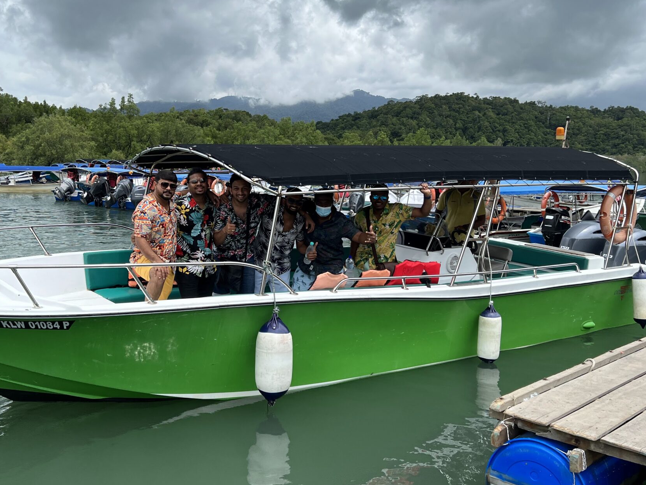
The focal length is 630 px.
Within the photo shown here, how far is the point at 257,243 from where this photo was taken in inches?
253

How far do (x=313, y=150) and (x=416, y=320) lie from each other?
2.12m

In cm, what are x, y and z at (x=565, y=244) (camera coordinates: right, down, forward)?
(392, 3, 1062)

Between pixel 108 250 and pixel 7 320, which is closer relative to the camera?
pixel 7 320

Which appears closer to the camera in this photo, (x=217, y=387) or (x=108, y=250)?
(x=217, y=387)

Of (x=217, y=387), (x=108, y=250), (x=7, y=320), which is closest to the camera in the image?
(x=7, y=320)

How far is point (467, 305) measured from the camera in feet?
23.7

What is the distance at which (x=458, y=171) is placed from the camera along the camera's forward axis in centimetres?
668

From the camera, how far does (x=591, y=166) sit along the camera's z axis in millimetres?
8030

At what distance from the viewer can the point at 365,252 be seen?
283 inches

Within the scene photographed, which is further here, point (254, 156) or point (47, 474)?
point (254, 156)

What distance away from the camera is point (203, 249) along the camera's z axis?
6.33 m

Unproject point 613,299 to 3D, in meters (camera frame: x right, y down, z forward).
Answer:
(3.98, 0.78, 9.07)

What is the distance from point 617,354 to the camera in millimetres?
6041

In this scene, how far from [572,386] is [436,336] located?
6.60ft

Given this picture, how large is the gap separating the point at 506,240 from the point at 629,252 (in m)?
1.77

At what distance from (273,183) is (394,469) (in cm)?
261

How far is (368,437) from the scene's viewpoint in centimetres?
584

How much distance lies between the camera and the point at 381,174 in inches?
241

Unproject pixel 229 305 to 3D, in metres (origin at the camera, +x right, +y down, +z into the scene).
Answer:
(-0.82, 0.56, 5.45)

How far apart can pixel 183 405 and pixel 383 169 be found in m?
3.01

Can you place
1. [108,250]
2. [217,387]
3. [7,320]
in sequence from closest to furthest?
[7,320] → [217,387] → [108,250]

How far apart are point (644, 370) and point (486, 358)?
186cm
